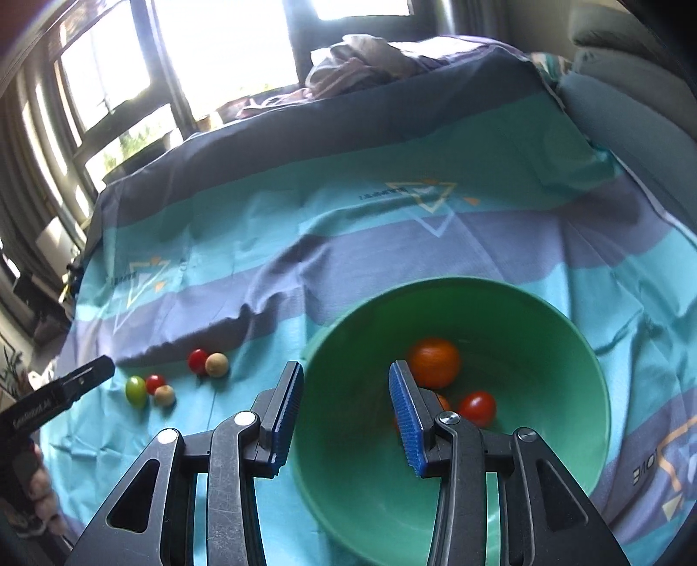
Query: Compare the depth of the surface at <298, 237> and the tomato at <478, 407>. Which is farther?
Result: the surface at <298, 237>
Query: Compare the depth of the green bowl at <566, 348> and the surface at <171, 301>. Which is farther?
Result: the surface at <171, 301>
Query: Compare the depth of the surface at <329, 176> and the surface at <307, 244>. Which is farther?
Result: the surface at <329, 176>
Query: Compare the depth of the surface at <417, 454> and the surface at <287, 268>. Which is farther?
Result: the surface at <287, 268>
